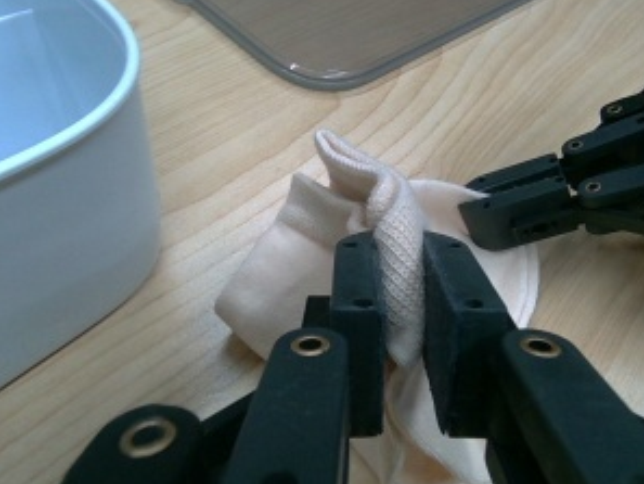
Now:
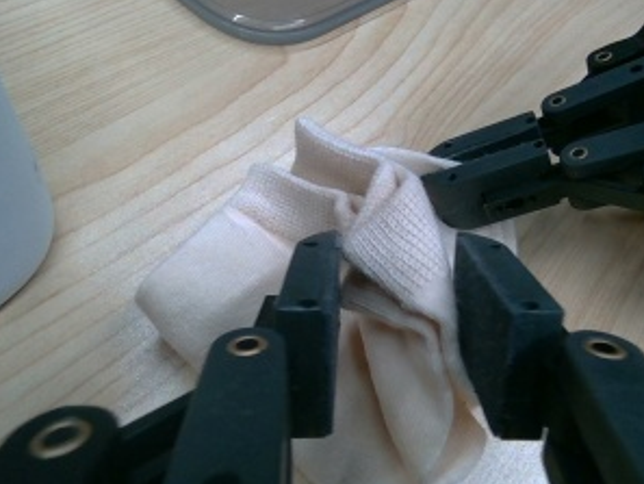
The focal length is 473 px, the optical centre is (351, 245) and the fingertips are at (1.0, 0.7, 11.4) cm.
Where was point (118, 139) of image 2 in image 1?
[203, 171]
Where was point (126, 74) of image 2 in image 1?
[208, 116]
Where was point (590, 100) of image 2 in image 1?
[603, 145]
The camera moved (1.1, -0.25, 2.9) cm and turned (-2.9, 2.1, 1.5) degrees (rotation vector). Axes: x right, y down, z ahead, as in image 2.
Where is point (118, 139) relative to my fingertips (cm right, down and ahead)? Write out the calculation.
In image 1: (203, 171)
Lens distortion: small
Without the rotation = (203, 171) rotated by (2.9, -2.1, -1.5) degrees = (180, 149)
Disparity in x = 180 - 118 = 62 px
Pixels from centre = 180 - 351 = -171 px
Depth = (focal length * move right - pixels from centre * move ahead) / disparity = (473 * 1.1 - (-171) * 2.9) / 62 = (520.3 - (-495.9)) / 62 = 1016.2 / 62 = 16.4 cm
Right of the camera = (x - centre x) * depth / focal length = (118 - 351) * 16.4 / 473 = -8.1 cm
Down from the camera = (y - centre y) * depth / focal length = (139 - 245) * 16.4 / 473 = -3.7 cm
Offset = (right, down, depth) - fingertips = (-8.1, -3.7, 16.4) - (1.0, 0.7, 11.4) = (-9.1, -4.4, 5.0) cm
If I closed now, would that point be between the fingertips? no
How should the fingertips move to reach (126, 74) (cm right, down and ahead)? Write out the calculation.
In image 1: (208, 116)
Lens distortion: small
Without the rotation = (208, 116) rotated by (2.9, -2.1, -1.5) degrees = (183, 92)
Disparity in x = 183 - 126 = 57 px
Pixels from centre = 183 - 351 = -168 px
Depth = (focal length * move right - pixels from centre * move ahead) / disparity = (473 * 1.1 - (-168) * 2.9) / 57 = (520.3 - (-487.2)) / 57 = 1007.5 / 57 = 17.7 cm
Right of the camera = (x - centre x) * depth / focal length = (126 - 351) * 17.7 / 473 = -8.4 cm
Down from the camera = (y - centre y) * depth / focal length = (74 - 245) * 17.7 / 473 = -6.4 cm
Offset = (right, down, depth) - fingertips = (-8.4, -6.4, 17.7) - (1.0, 0.7, 11.4) = (-9.4, -7.1, 6.3) cm
If I closed now, would that point be between the fingertips? no
